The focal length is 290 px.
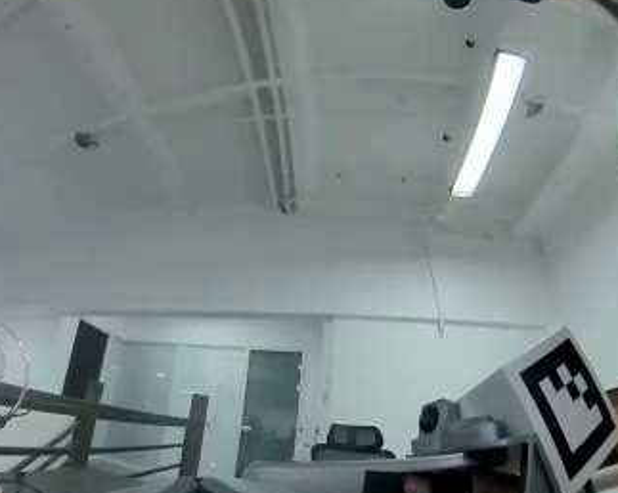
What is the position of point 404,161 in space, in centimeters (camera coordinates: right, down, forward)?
(94.0, -83.6, 305.9)

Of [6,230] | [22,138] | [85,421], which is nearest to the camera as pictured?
[85,421]

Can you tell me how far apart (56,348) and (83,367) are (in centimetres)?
53.2

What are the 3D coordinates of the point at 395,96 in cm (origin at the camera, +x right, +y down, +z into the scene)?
(73.9, -122.4, 250.1)

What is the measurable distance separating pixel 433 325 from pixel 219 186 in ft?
8.77

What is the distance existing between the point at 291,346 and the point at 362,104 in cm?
322.6

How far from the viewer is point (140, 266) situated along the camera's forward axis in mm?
3060

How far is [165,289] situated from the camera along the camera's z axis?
2911 millimetres

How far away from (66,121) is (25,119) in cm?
44.9

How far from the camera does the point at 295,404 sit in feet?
12.52

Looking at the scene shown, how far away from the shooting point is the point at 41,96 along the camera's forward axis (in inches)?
76.97

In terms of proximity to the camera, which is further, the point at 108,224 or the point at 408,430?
the point at 108,224

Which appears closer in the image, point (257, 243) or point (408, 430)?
point (408, 430)

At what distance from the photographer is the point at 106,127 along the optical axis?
7.813 feet

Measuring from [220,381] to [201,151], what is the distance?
3.25 metres

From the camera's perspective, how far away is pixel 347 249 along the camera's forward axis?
324.0cm

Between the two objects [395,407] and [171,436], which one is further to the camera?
[171,436]

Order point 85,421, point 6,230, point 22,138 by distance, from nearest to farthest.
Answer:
point 85,421, point 22,138, point 6,230

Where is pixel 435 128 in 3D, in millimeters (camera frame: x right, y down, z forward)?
(1138, -1055, 2736)

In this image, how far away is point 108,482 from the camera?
1.886ft

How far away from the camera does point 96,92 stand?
213.4 cm

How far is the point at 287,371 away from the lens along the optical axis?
4.08m

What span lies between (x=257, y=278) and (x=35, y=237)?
349.6cm
